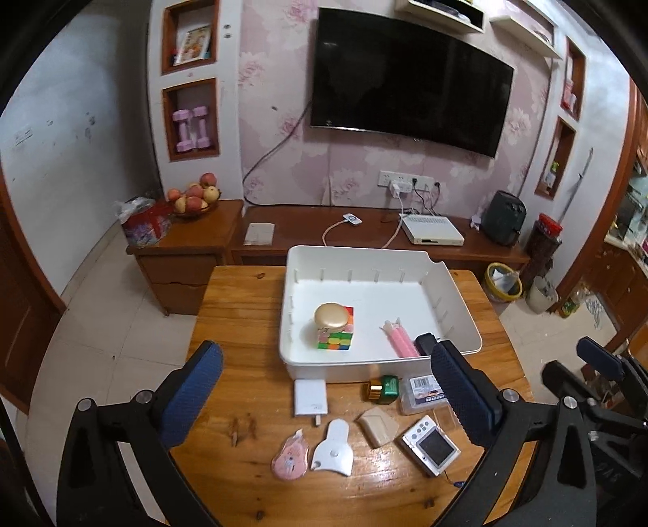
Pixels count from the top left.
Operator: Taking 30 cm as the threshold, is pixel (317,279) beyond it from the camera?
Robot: Yes.
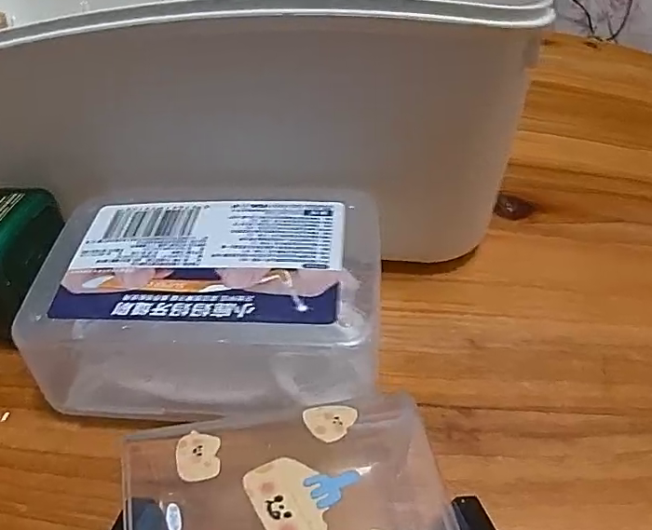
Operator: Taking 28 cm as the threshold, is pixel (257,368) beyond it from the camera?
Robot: No.
